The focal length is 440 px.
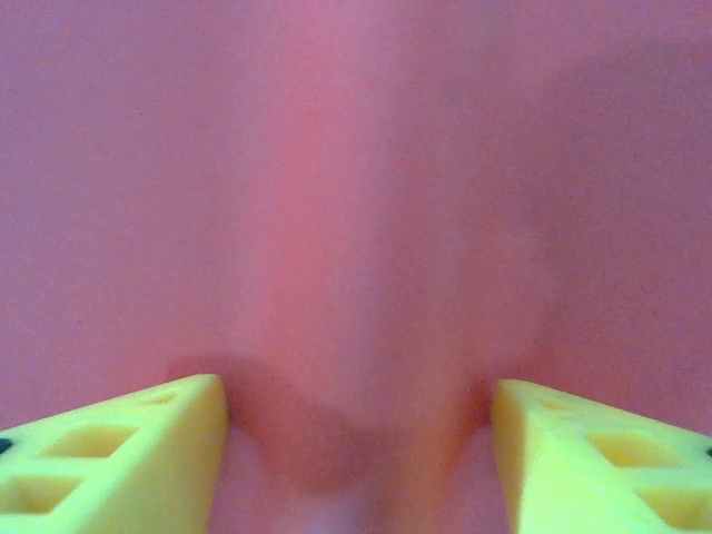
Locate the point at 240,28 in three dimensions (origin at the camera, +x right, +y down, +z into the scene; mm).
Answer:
(-21, -44, 80)

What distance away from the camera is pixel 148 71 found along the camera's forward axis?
3.19 inches

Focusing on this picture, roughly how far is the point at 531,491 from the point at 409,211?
5.4 cm

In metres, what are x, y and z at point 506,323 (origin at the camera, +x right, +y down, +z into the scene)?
(0.031, 0.012, 0.089)

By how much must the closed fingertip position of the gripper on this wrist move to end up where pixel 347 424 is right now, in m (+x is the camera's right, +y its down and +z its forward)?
(-0.002, 0.002, -0.009)

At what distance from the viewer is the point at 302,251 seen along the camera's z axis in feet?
0.276

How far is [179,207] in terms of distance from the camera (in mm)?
85

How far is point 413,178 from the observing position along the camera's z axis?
8.5 centimetres

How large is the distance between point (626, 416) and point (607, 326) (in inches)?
0.91

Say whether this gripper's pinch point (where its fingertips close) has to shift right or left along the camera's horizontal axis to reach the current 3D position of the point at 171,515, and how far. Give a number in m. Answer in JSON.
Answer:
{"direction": "left", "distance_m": 0.030}

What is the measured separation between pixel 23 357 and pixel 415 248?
0.276 feet

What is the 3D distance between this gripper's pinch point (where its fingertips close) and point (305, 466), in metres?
0.017

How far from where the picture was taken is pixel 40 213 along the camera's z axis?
0.279ft

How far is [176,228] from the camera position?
8.6cm

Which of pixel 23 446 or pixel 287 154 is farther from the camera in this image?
pixel 287 154

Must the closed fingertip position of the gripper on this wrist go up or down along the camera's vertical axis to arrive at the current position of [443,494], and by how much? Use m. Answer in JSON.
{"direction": "down", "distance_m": 0.019}

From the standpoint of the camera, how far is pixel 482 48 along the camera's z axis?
0.265ft

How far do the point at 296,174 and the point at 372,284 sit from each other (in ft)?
0.085

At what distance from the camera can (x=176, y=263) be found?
8.7 centimetres

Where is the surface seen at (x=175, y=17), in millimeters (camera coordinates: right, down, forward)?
(-33, -46, 80)

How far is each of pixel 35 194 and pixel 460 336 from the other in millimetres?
89

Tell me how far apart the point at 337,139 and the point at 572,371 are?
0.224 feet

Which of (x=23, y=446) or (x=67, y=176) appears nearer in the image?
(x=23, y=446)

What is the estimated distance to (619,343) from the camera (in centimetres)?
9.1
